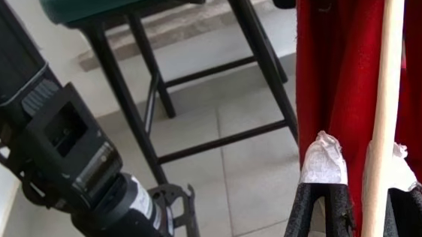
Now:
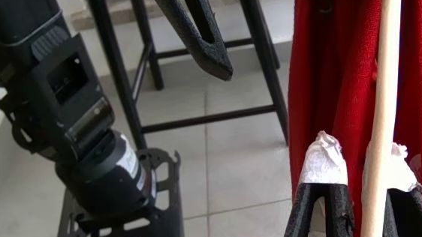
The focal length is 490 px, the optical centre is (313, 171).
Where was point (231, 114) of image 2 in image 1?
[244, 134]
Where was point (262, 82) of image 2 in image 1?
[271, 98]
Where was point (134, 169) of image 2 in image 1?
[148, 209]
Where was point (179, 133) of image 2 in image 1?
[195, 159]
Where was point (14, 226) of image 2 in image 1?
out of view
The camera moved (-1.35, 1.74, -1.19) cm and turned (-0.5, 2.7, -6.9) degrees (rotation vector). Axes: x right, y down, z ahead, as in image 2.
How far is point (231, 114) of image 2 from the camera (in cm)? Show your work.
Match in image 1: (244, 134)
Lens distortion: small
Without the rotation = (244, 134) rotated by (0.5, -2.7, 6.9) degrees = (226, 120)
Shift in y = 120 - 114 = 6 px, too small to triangulate
Depth by eye ≈ 131.1 cm
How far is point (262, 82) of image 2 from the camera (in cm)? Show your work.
Match in image 1: (271, 98)
Lens distortion: small
Without the rotation = (271, 98) rotated by (0.5, -2.7, 6.9) degrees = (257, 87)
Shift in x = 257 - 262 = -5 px, too small to triangulate
Depth by eye ≈ 157.8 cm
